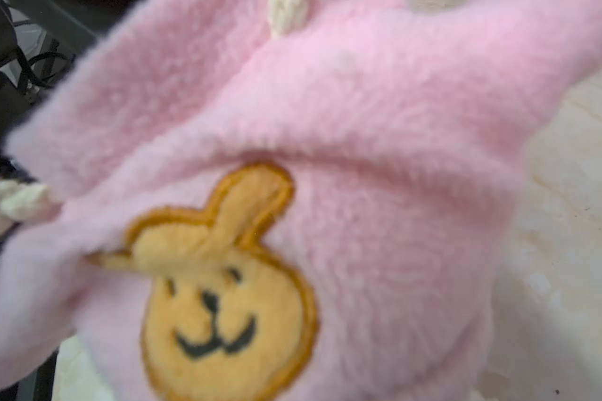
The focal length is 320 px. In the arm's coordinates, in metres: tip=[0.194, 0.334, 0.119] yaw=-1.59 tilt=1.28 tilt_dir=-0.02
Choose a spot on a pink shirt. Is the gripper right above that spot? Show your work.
Pink shirt: at (386, 107)
Where the gripper would land: (332, 336)
Error right in the image ≈ 0.008 m
Error up in the image ≈ 0.004 m
Image right, in the arm's axes = (cos(yaw), sin(yaw)) = (cos(-1.59), sin(-1.59)) = (-0.019, -1.000)
Image up, in the arm's axes = (-sin(yaw), cos(yaw)) = (1.000, -0.019)
Move = error right × image right + error up × image up = 0.008 × (-0.019, -1.000) + 0.004 × (1.000, -0.019) = (0.004, -0.008) m
New position = tip + move = (0.194, 0.334) + (0.004, -0.008) = (0.198, 0.326) m
Distance to move = √(0.004² + (-0.008)²) = 0.009 m
Lined up (within 0.02 m)? 0.009 < 0.02, so yes
